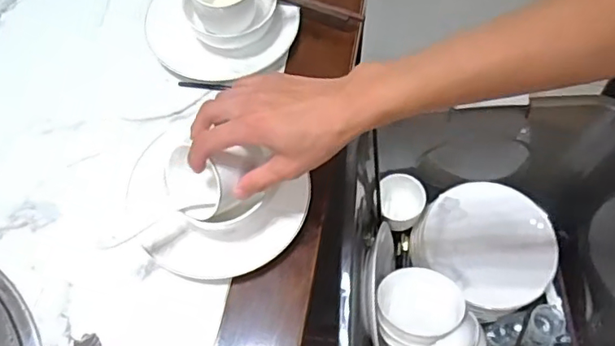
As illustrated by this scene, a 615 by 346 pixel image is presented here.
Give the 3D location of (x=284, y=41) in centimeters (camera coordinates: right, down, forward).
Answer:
(-2.8, -15.9, 65.7)

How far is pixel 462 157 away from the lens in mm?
812

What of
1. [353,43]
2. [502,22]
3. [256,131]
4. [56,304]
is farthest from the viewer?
[353,43]

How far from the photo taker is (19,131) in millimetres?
618

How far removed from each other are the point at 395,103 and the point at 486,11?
5.390ft

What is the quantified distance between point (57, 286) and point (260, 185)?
9.26 inches

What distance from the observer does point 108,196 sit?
57.7 cm

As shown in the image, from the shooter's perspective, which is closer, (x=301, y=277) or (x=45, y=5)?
(x=301, y=277)

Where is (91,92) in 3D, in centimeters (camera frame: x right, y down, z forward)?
(-25.7, -9.5, 64.6)

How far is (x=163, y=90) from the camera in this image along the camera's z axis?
64.7 centimetres

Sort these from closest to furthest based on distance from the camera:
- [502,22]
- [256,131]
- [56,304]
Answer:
[502,22] → [256,131] → [56,304]

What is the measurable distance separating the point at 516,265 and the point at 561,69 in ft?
1.464

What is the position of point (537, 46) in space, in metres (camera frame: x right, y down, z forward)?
(0.160, -0.088, 0.378)

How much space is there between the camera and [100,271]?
0.542 m

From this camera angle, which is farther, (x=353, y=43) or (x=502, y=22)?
(x=353, y=43)

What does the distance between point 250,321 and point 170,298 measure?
0.082m

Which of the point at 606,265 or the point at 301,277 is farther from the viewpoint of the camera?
the point at 606,265

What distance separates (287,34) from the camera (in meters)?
0.661

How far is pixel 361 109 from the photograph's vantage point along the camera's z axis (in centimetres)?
43.5

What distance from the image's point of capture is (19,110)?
2.077 ft

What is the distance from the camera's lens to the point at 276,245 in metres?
0.533

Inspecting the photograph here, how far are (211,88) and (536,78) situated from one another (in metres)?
0.373

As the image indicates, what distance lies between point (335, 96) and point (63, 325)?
1.109 feet
